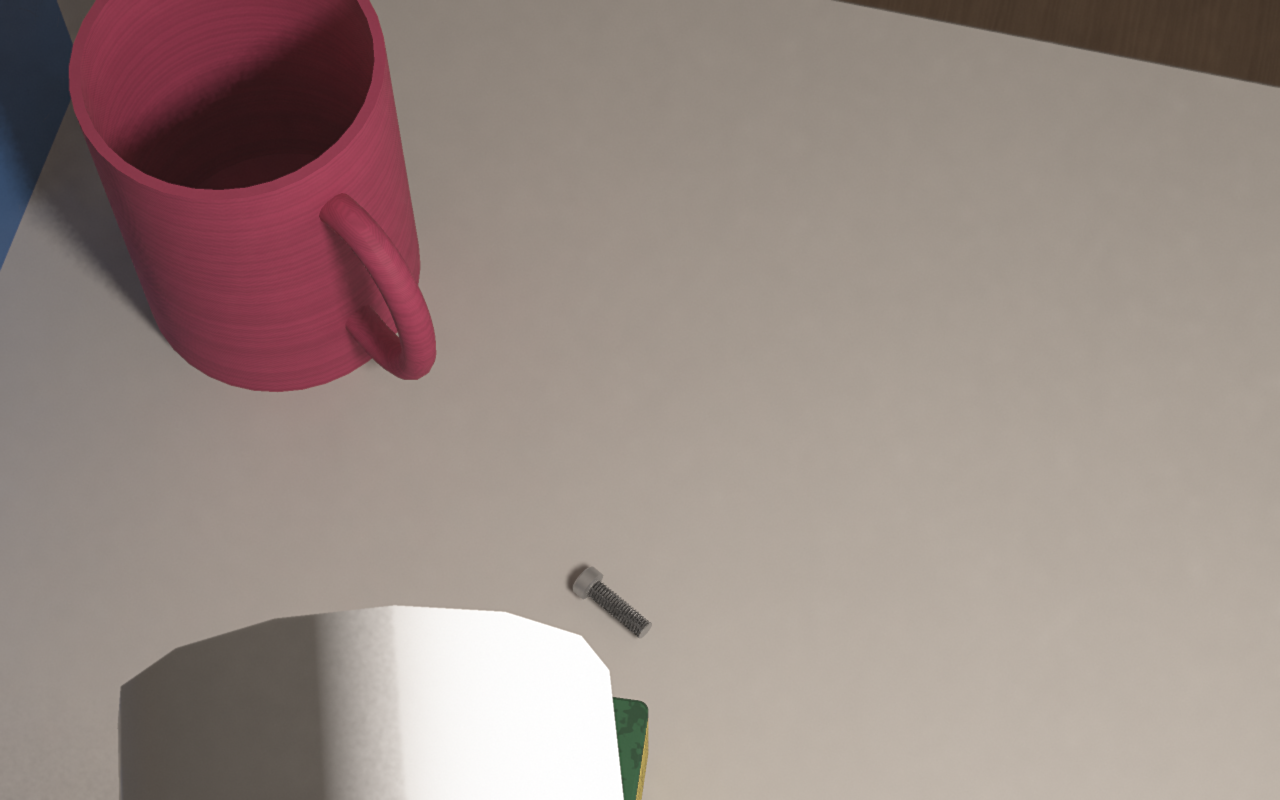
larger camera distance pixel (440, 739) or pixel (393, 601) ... pixel (393, 601)
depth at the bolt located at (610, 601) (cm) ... 71
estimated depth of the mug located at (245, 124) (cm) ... 76
